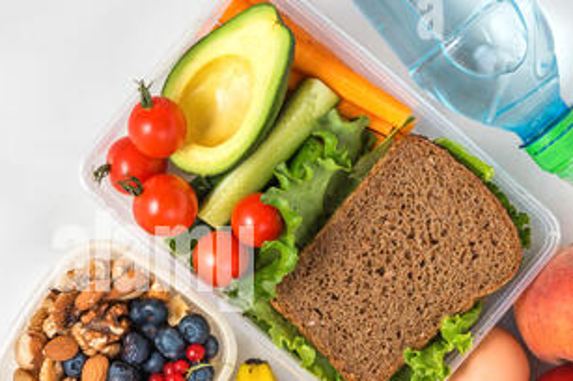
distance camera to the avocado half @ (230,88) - 0.544 m
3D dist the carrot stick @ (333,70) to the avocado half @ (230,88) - 0.053 m
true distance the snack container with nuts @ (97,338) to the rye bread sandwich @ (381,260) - 0.144 m
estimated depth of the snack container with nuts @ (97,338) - 0.581 m
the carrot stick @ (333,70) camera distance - 0.559 m
